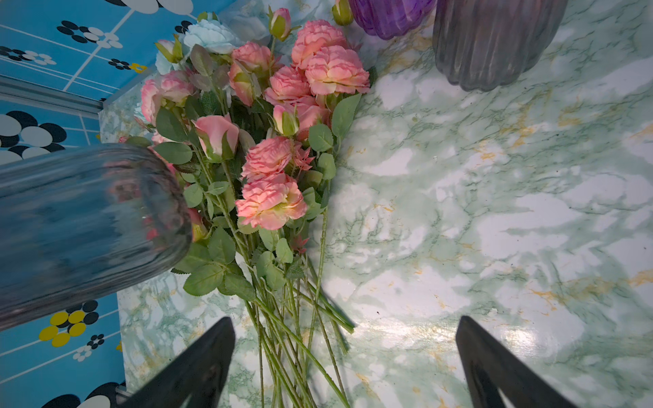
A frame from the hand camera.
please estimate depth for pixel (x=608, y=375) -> 0.212 m
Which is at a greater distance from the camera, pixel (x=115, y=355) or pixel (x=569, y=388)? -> pixel (x=115, y=355)
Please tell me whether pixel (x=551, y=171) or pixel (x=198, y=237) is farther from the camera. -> pixel (x=198, y=237)
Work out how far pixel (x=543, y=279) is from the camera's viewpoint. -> 0.230 m
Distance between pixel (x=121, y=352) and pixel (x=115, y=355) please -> 0.013 m
